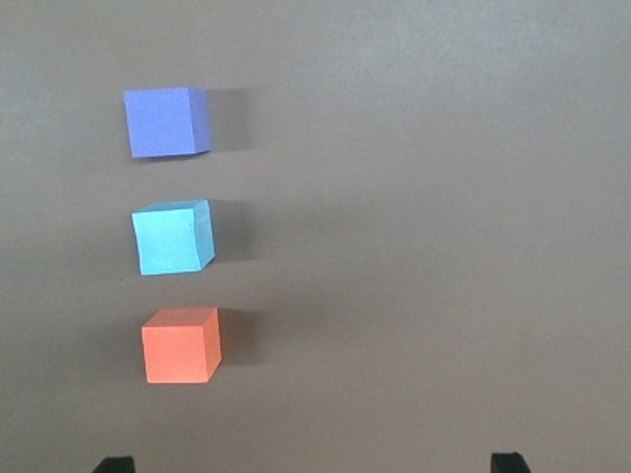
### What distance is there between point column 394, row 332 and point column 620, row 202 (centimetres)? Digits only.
27.0

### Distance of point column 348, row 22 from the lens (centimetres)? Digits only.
57.7

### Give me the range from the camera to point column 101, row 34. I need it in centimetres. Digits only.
60.2

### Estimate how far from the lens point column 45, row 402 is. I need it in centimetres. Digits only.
70.4

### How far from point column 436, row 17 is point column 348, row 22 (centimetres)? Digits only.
8.5

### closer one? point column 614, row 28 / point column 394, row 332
point column 614, row 28

